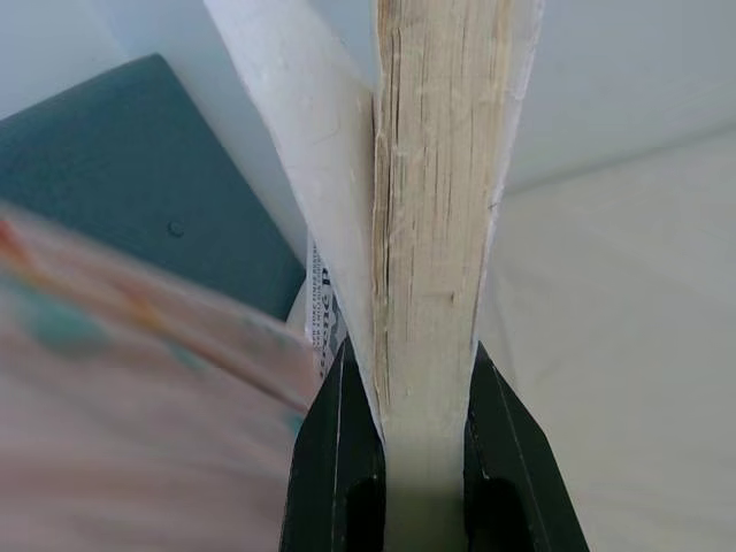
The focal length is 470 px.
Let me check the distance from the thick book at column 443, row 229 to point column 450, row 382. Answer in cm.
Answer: 2.2
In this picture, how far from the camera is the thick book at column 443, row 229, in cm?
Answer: 6.6
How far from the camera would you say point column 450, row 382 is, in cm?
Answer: 6.7
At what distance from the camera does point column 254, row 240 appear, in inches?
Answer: 34.4
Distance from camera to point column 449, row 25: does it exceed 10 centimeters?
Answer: no
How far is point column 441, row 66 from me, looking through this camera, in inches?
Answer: 2.5
